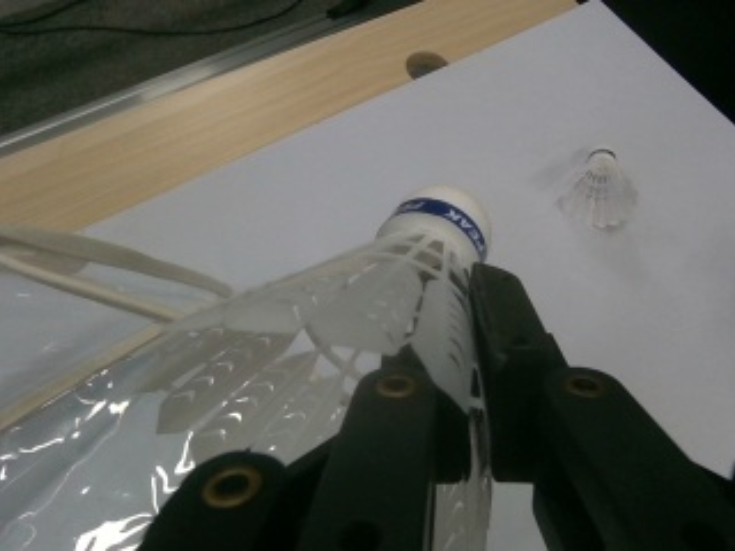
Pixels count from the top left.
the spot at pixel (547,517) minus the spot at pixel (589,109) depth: -42.1 centimetres
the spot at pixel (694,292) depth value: 41.9 centimetres
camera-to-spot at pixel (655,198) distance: 45.6 centimetres
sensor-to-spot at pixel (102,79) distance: 125.1 centimetres
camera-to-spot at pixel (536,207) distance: 43.2 centimetres
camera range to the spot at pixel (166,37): 133.0 centimetres
